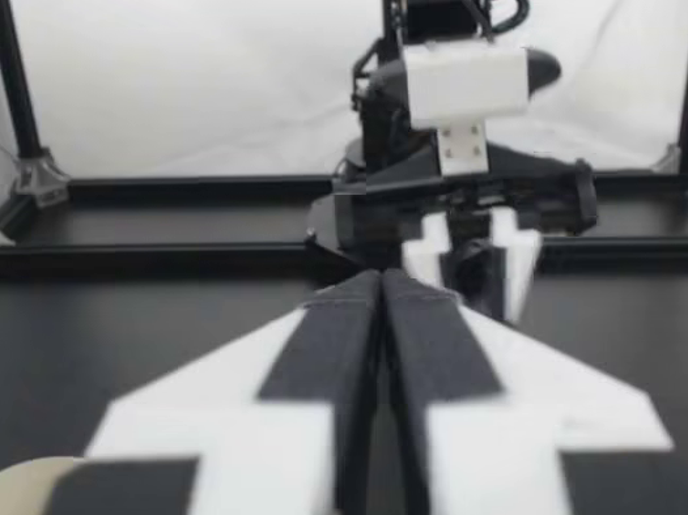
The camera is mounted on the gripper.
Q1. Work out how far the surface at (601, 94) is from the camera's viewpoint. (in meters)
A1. 0.887m

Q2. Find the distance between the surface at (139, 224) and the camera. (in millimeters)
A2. 815mm

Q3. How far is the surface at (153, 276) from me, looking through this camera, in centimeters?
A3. 75.0cm

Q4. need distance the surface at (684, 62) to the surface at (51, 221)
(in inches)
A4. 26.3in

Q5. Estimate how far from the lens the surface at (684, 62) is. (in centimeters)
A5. 86.4cm

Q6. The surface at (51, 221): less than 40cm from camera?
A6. No

